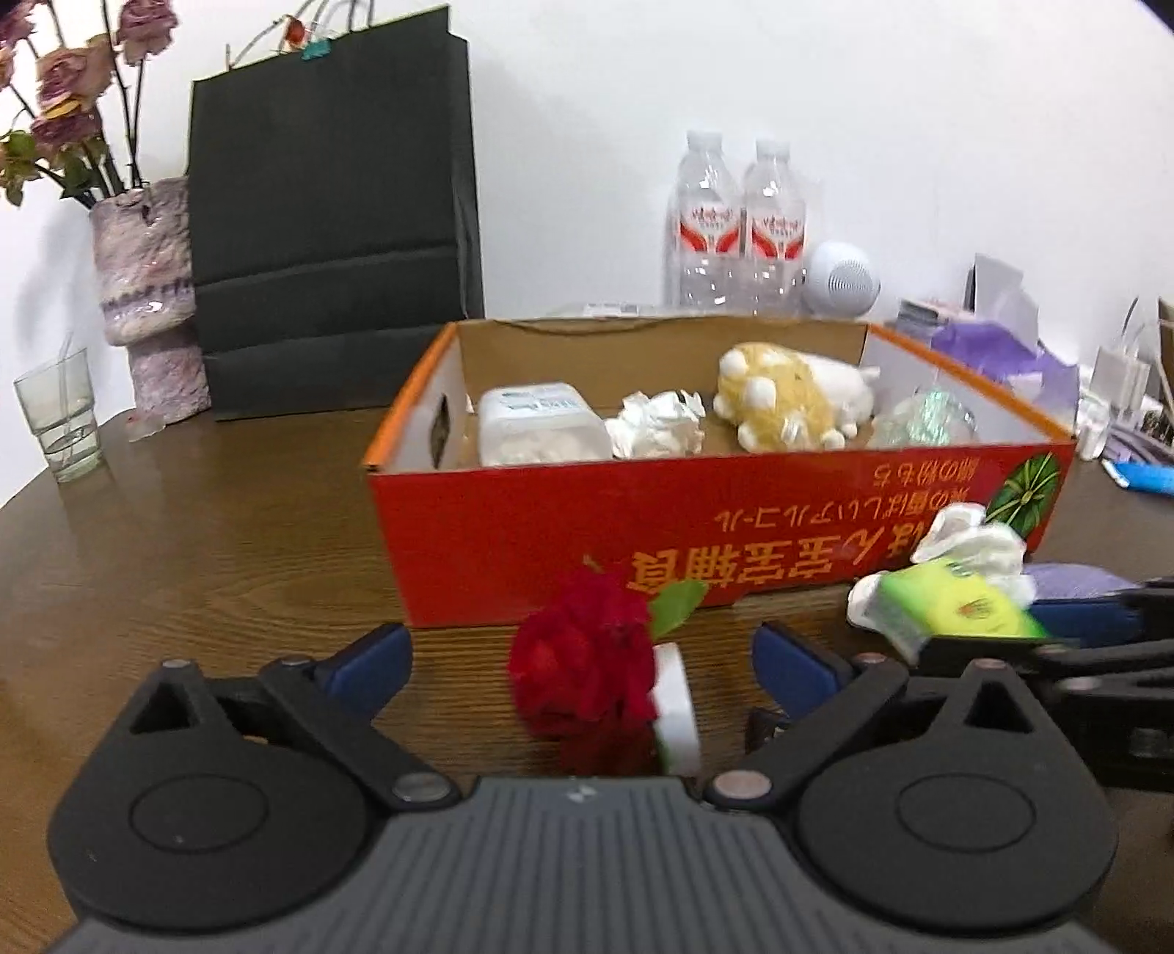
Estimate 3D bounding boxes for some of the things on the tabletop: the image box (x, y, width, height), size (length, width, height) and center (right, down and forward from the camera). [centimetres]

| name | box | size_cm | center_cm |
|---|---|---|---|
| red rose flower | [508, 567, 148, 172] | [4.3, 3.8, 5.0] | [-0.2, 6.0, 14.8] |

